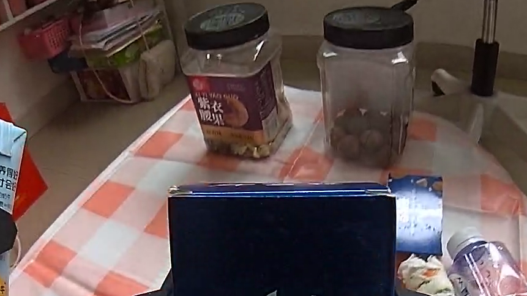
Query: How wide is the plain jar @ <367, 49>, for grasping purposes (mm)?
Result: ~93 millimetres
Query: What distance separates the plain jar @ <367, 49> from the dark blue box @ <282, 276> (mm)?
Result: ~294 millimetres
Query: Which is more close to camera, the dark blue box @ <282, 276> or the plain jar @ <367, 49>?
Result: The dark blue box
